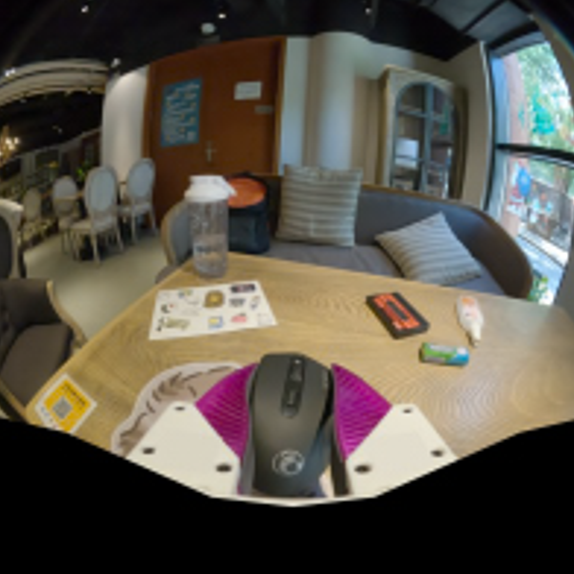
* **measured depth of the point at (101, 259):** 2402 millimetres
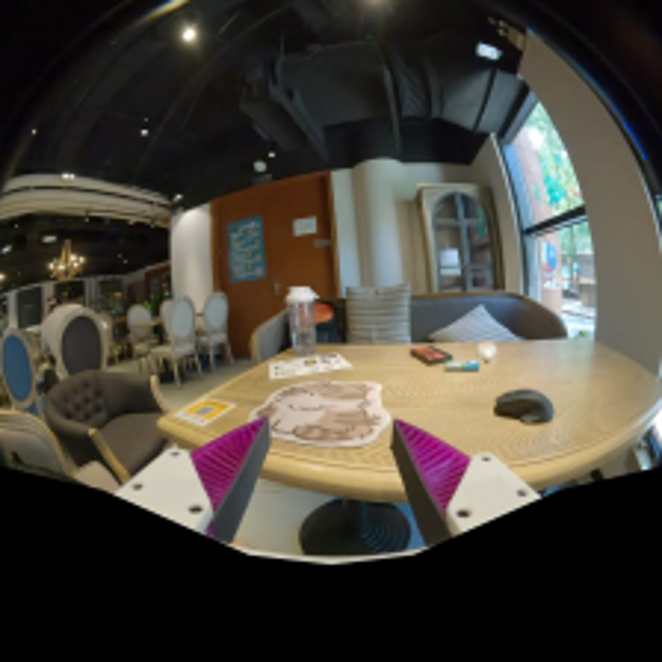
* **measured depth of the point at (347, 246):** 3045 millimetres
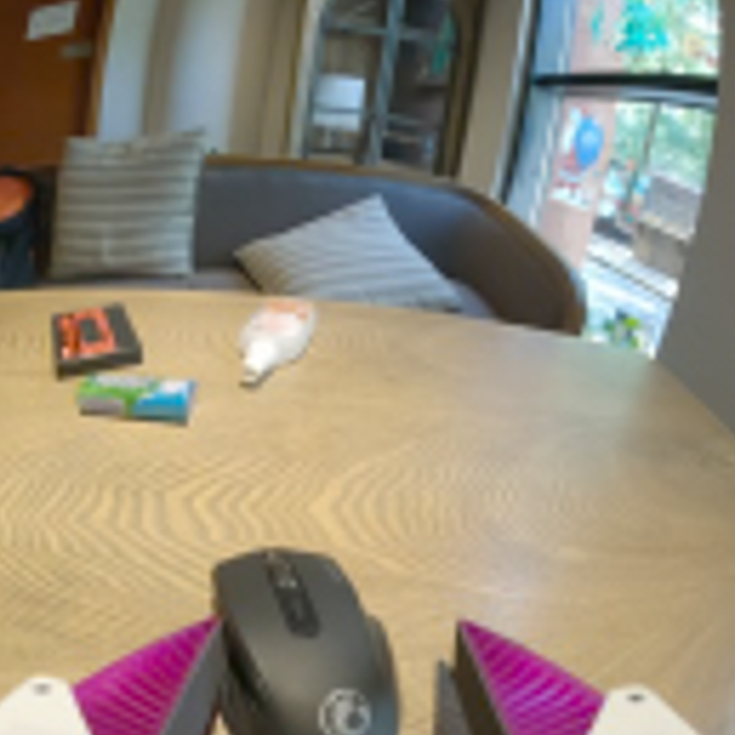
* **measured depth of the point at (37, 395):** 334 millimetres
